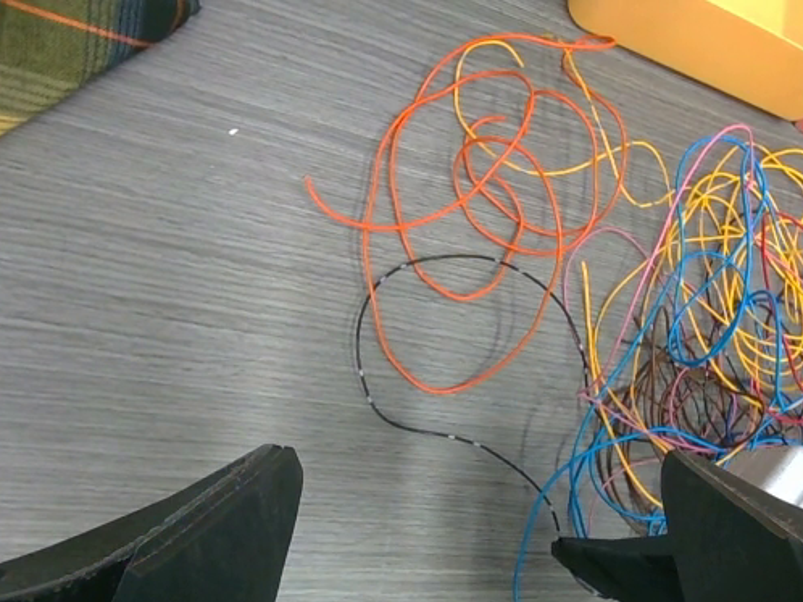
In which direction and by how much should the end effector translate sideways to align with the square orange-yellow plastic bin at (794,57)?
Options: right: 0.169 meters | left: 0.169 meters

right: 0.169 meters

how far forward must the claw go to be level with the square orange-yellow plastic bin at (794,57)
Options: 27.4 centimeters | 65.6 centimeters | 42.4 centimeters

27.4 centimeters

